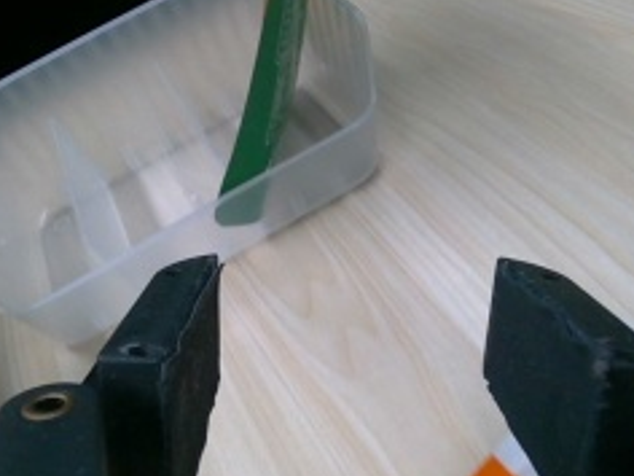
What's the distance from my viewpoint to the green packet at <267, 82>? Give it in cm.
About 25.8cm.
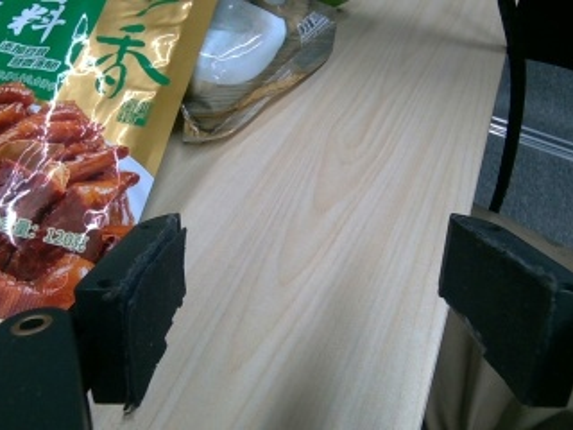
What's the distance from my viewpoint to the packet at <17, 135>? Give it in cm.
About 17.1cm.
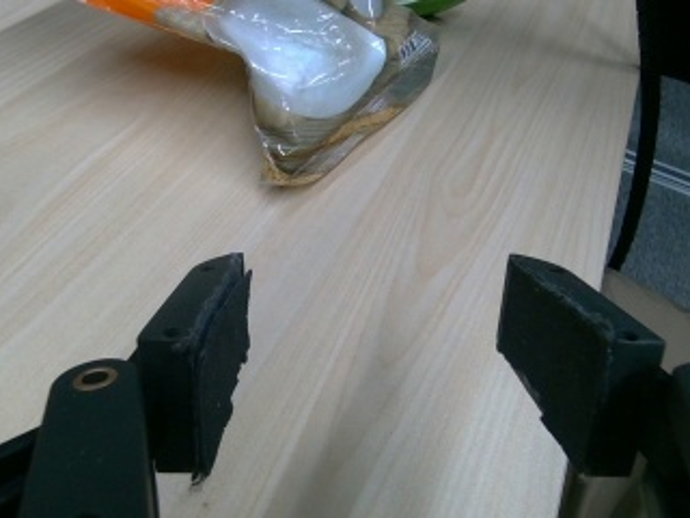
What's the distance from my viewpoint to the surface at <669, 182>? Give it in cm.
About 119.7cm.
